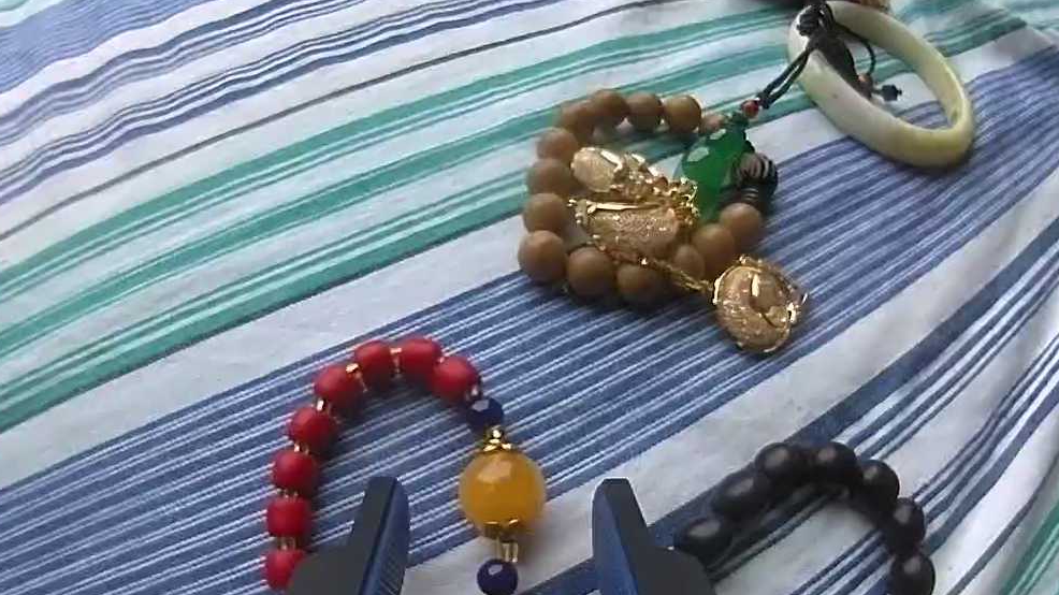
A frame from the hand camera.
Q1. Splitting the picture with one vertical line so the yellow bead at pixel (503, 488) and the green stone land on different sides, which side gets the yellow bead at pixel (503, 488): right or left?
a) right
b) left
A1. b

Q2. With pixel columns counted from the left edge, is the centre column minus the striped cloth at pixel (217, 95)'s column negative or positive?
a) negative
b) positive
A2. b

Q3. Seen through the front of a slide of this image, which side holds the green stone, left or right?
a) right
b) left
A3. a

